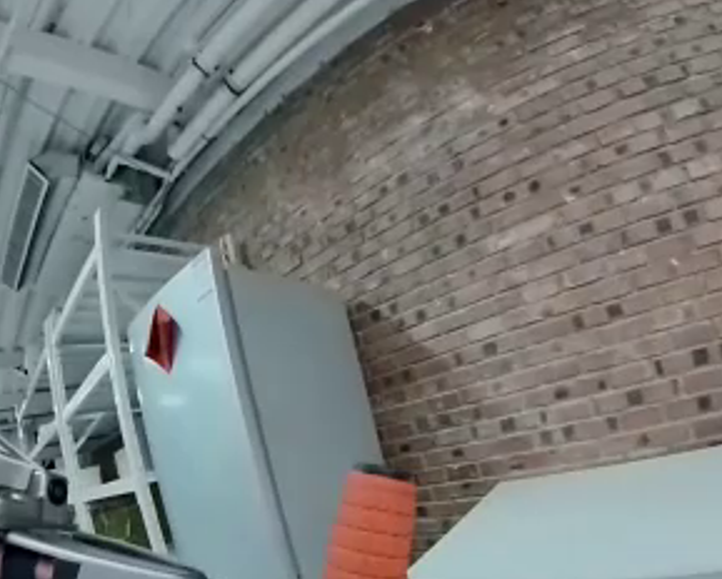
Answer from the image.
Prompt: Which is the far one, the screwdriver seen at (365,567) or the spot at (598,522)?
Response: The spot at (598,522)

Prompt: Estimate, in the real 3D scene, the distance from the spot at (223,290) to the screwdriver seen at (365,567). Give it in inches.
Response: About 35.7in

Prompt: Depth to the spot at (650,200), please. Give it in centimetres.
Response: About 94.0cm

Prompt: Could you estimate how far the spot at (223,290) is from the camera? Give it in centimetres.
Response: About 92.2cm

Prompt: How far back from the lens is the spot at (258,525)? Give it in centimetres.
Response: About 73.1cm

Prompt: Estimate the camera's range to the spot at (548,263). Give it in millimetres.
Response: About 1071mm

